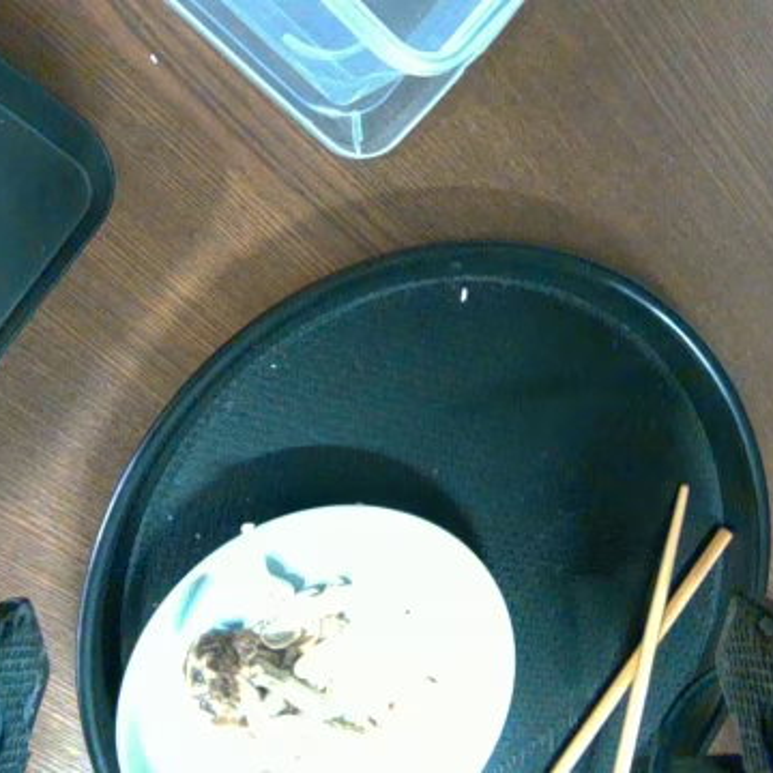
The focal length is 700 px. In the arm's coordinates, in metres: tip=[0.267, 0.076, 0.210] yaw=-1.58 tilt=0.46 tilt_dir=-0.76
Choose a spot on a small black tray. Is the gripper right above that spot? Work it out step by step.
Small black tray: pixel (475, 387)
Going straight down, the gripper lands at: (225, 404)
Offset right in the image ≈ 0.120 m
Offset up in the image ≈ 0.003 m
Image right, in the arm's axes = (cos(yaw), sin(yaw)) = (cos(-1.58), sin(-1.58)) = (-0.009, -1.000)
Image up, in the arm's axes = (-sin(yaw), cos(yaw)) = (1.000, -0.009)
Move = offset right × image right + offset up × image up = 0.120 × (-0.009, -1.000) + 0.003 × (1.000, -0.009) = (0.002, -0.120) m
Target = tip + move = (0.267, 0.076) + (0.002, -0.120) = (0.269, -0.044) m
Distance to move = √(0.002² + (-0.120)²) = 0.120 m
Lined up (within 0.02 m)? 0.120 ≥ 0.02, so no
